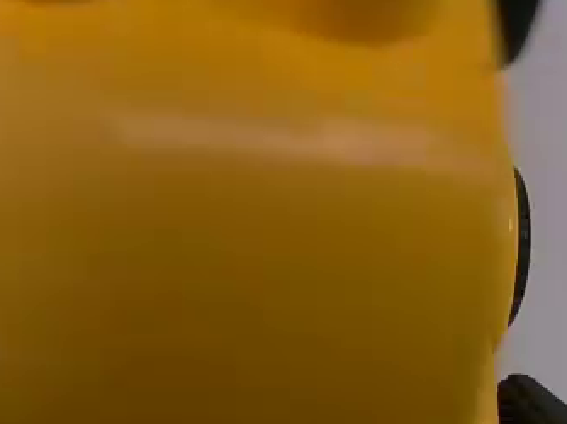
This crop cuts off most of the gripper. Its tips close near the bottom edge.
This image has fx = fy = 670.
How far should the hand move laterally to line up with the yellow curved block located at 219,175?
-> Left 0.3 centimeters
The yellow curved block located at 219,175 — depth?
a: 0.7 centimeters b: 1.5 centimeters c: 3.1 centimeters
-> c
